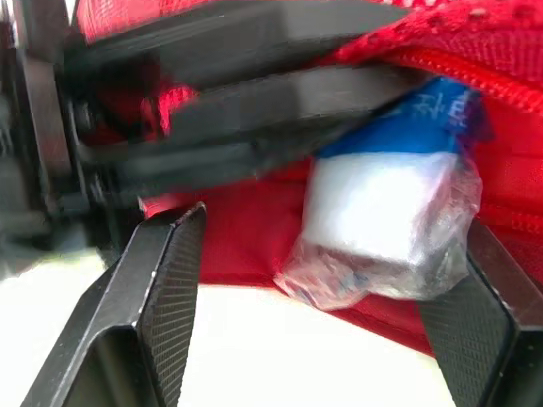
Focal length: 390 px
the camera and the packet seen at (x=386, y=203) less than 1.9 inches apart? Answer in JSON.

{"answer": false}

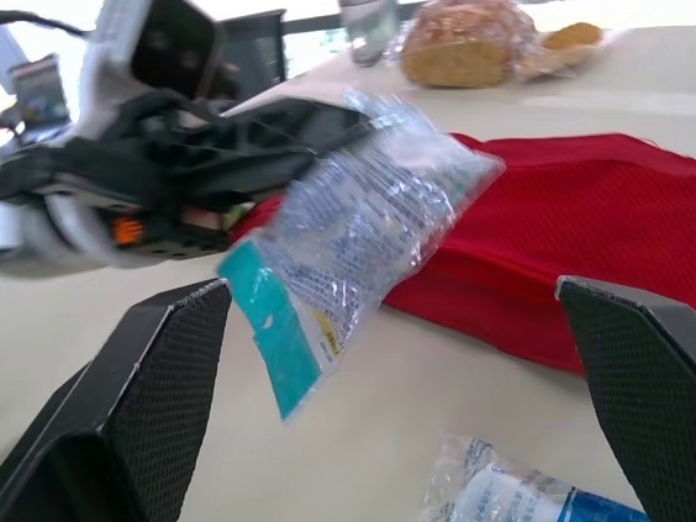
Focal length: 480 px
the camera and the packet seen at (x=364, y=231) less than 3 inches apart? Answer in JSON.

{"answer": false}

